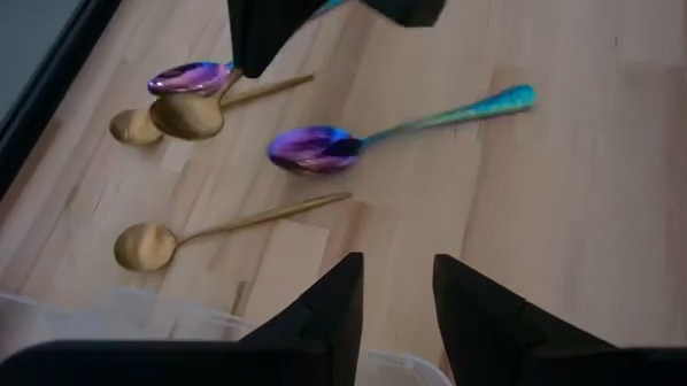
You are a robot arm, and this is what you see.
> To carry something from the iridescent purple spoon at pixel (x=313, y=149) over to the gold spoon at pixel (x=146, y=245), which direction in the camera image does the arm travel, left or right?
left
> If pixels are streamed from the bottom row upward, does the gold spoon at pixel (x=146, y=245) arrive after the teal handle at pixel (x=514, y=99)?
no
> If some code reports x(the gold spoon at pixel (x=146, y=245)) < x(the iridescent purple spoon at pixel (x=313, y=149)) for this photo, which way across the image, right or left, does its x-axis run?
right
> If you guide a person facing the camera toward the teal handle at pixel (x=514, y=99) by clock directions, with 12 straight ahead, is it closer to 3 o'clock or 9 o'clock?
9 o'clock
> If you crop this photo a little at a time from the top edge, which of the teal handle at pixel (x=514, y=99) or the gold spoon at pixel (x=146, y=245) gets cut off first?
the teal handle
